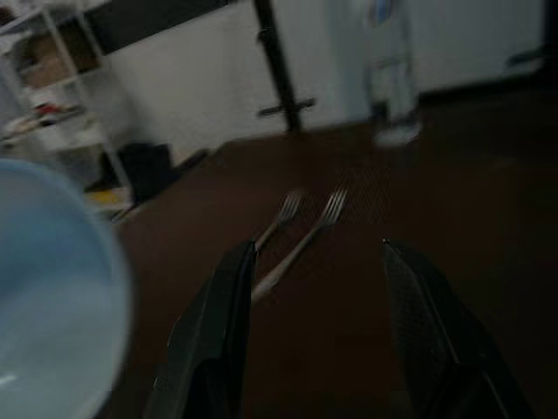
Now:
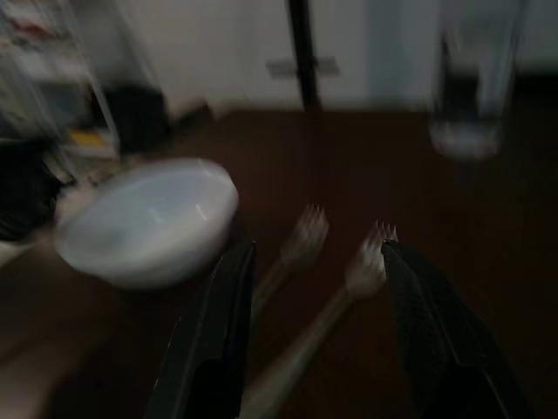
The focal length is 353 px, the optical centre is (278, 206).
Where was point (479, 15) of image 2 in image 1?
[376, 55]
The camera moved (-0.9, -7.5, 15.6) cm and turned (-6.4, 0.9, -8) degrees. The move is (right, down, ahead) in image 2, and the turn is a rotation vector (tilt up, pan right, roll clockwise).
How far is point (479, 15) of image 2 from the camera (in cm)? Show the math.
In image 1: (376, 55)
Lens distortion: small
With the camera's turn undone = (376, 55) rotated by (6.4, -0.9, 8) degrees = (399, 23)
Disparity in x = 399 - 479 = -80 px
Pixels from centre = 399 - 278 = 121 px
Depth = (focal length * move right - pixels from centre * move ahead) / disparity = (353 * (-0.9) - 121 * 15.6) / (-80) = (-317.7 - 1887.6) / (-80) = -2205.3 / (-80) = 27.6 cm
